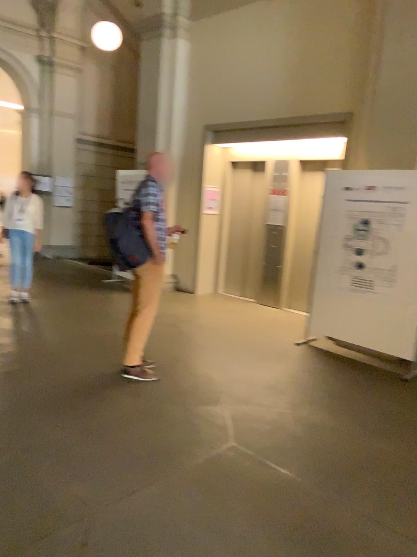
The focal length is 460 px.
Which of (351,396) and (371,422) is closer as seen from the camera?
(371,422)

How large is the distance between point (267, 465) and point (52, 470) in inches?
47.4

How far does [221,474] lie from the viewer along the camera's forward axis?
257cm

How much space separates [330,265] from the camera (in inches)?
195

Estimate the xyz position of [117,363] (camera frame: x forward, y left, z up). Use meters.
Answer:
(4.15, 0.83, -0.78)

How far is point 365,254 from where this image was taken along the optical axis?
4695mm

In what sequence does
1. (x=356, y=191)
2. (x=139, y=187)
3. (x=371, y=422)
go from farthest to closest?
(x=356, y=191) → (x=139, y=187) → (x=371, y=422)

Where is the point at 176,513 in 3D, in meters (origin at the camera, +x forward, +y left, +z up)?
(2.22, 0.16, -1.14)

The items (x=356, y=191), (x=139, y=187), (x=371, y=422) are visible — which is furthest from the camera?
(x=356, y=191)

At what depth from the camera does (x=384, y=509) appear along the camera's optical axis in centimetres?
237

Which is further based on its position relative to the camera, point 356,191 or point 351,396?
point 356,191

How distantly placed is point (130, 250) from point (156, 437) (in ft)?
4.68

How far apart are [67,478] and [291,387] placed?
81.0 inches

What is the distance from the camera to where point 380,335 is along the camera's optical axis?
4637 millimetres

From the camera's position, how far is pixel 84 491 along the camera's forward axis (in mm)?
2326

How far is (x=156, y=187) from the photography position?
373 cm

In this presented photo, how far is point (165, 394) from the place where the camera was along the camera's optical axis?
3574 millimetres

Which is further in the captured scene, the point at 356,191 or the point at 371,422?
the point at 356,191

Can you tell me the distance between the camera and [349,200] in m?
4.84

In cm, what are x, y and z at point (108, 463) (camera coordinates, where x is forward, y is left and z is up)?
(259, 57, -105)

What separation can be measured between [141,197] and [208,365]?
5.46 ft

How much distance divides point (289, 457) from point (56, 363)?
2208 mm

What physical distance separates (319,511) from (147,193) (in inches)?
98.6
